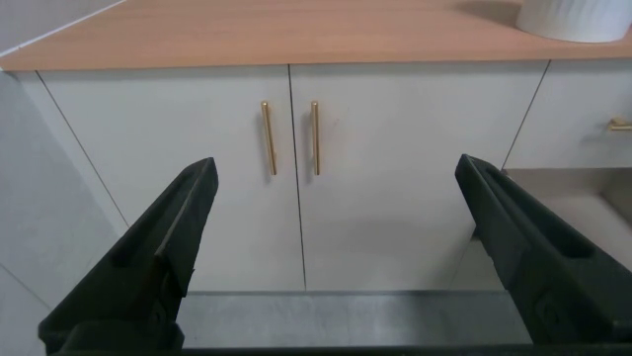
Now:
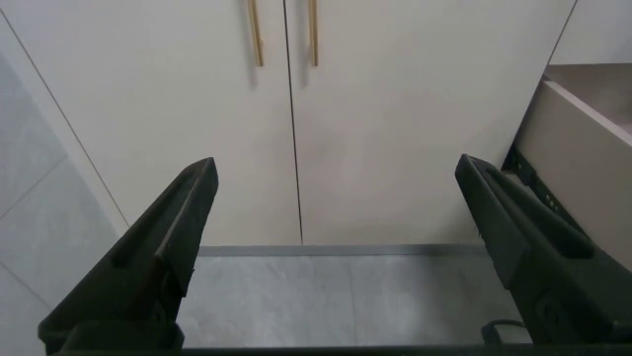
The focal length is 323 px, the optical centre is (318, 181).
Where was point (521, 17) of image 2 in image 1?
[481, 139]
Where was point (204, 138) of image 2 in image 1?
[226, 216]
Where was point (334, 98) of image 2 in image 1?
[333, 190]
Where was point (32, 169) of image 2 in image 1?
[88, 245]
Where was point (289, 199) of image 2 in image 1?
[295, 257]
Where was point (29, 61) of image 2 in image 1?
[88, 165]
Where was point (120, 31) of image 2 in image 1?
[163, 146]
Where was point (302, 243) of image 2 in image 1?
[305, 288]
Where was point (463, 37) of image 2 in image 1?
[436, 151]
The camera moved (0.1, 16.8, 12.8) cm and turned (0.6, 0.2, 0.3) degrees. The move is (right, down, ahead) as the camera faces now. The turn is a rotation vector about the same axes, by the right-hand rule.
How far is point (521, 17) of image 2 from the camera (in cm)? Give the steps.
Same point in image 1: (481, 139)
Lens distortion: small
Without the rotation = (481, 139) rotated by (-0.6, -0.2, -0.3) degrees = (479, 142)
Disparity in y = 142 - 17 = 125 px
Pixels from centre = 142 - 181 = -39 px
Depth = (focal length * move down - pixels from centre * move ahead) / disparity = (323 * 16.8 - (-39) * 12.8) / 125 = (5426.4 - (-499.2)) / 125 = 5925.6 / 125 = 47.4 cm
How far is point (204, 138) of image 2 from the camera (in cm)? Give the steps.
Same point in image 1: (226, 216)
Lens distortion: small
Without the rotation = (226, 216) rotated by (-0.6, -0.2, -0.3) degrees = (225, 220)
Disparity in y = 220 - 138 = 82 px
Pixels from centre = 220 - 181 = 39 px
Depth = (focal length * move down - pixels from centre * move ahead) / disparity = (323 * 16.8 - 39 * 12.8) / 82 = (5426.4 - 499.2) / 82 = 4927.2 / 82 = 60.1 cm
